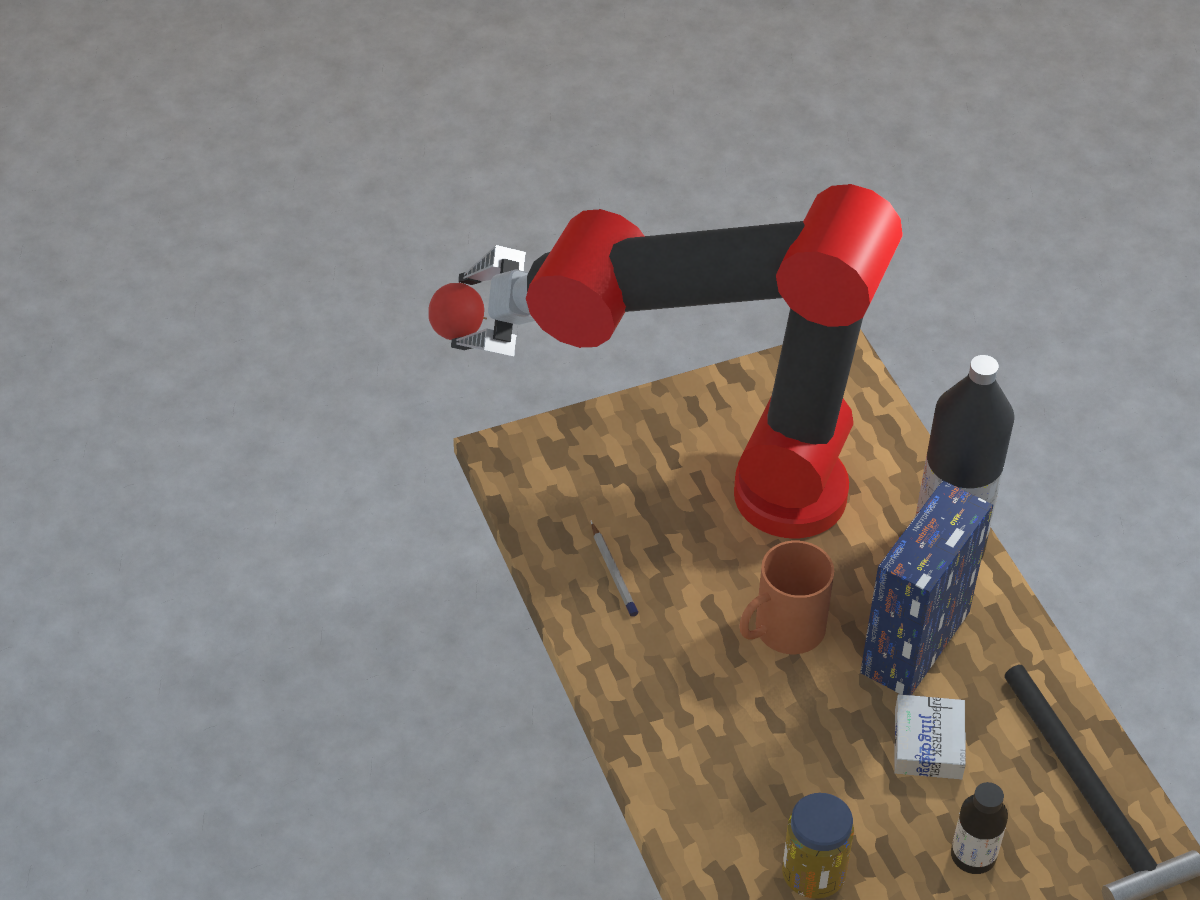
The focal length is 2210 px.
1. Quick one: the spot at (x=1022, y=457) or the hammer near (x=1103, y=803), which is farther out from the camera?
the spot at (x=1022, y=457)
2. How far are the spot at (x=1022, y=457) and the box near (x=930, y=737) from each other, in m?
approximately 1.57 m
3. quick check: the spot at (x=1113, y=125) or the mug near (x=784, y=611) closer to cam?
the mug near (x=784, y=611)
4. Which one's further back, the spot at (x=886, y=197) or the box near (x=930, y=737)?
the spot at (x=886, y=197)
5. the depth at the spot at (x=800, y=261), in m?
approximately 2.31 m
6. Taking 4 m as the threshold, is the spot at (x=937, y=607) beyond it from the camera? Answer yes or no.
no
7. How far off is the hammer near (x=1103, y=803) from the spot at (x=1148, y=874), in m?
approximately 0.09 m
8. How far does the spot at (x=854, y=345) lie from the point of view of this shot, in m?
approximately 2.45 m
